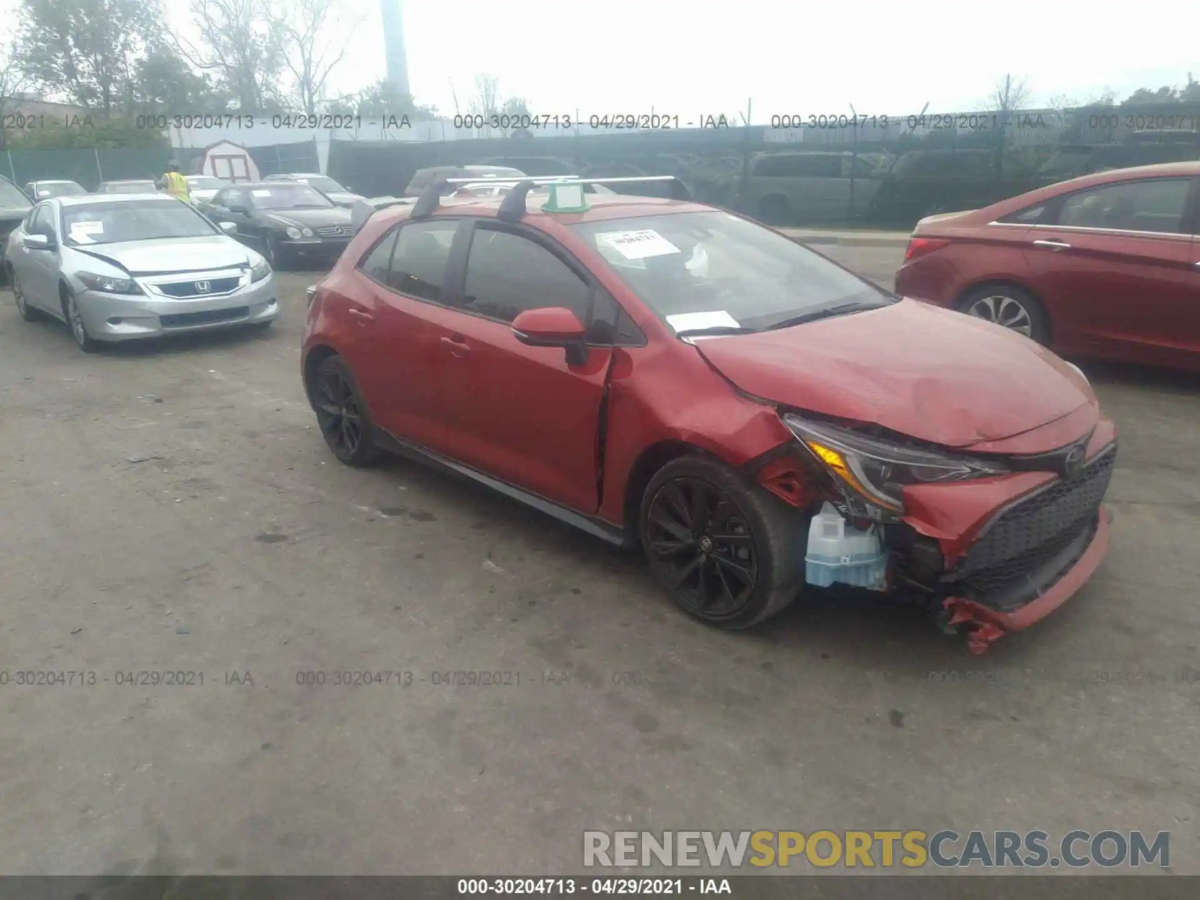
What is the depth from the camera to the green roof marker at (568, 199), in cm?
444.5
